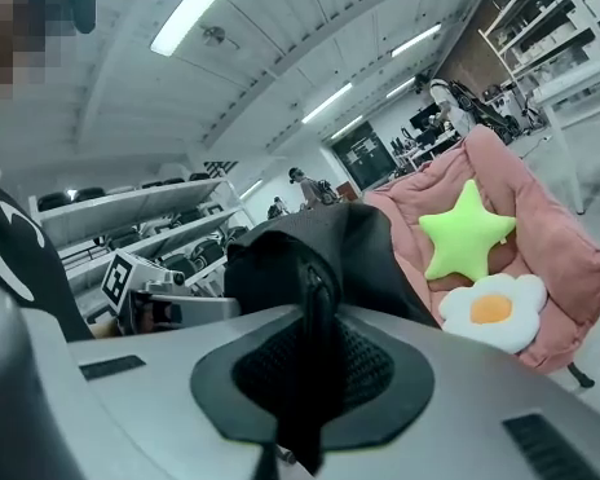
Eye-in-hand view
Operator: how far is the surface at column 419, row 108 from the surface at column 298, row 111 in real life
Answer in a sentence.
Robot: They're about 355 centimetres apart.
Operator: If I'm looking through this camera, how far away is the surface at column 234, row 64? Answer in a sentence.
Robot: The depth is 174 centimetres.
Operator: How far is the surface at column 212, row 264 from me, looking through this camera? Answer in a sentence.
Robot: Its depth is about 183 centimetres.
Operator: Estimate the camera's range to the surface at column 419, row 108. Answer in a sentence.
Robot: Its depth is about 407 centimetres.
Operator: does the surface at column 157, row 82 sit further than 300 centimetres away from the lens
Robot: No
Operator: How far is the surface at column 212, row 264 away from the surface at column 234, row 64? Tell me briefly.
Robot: Just about 233 centimetres.
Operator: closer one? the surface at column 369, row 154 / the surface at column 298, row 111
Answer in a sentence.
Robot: The closer one is the surface at column 298, row 111.
